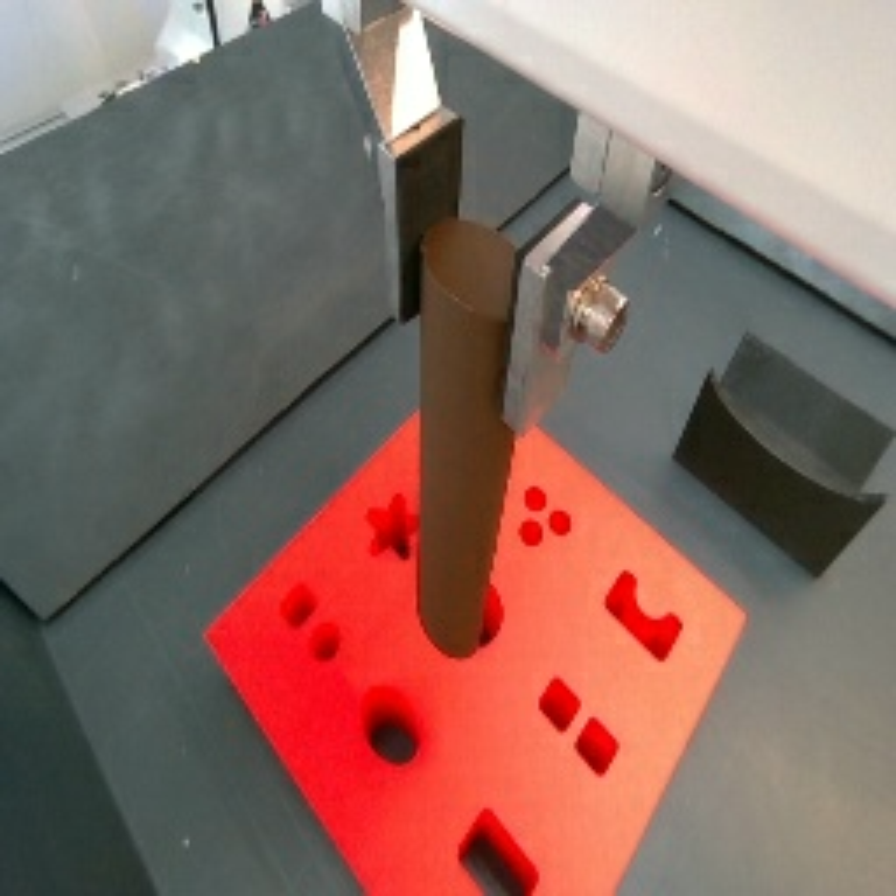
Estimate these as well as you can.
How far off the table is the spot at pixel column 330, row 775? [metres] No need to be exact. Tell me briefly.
It's 0.05 m up.
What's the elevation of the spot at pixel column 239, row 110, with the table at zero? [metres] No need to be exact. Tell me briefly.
Its height is 0.13 m.
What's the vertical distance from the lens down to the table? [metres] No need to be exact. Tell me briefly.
The camera is at 0.35 m.
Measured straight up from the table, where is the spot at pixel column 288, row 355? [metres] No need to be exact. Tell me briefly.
Its height is 0.03 m.
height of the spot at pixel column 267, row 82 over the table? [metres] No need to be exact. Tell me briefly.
It's 0.14 m up.
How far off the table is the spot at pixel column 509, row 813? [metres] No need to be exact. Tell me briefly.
Its height is 0.05 m.
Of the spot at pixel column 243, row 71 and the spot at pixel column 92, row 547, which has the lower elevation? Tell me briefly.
It's the spot at pixel column 92, row 547.
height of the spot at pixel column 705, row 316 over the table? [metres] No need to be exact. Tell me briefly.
It's 0.00 m up.
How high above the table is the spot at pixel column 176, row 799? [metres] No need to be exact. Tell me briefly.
It's 0.00 m up.
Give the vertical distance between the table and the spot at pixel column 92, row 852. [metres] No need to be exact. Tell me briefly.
It's 0.04 m up.
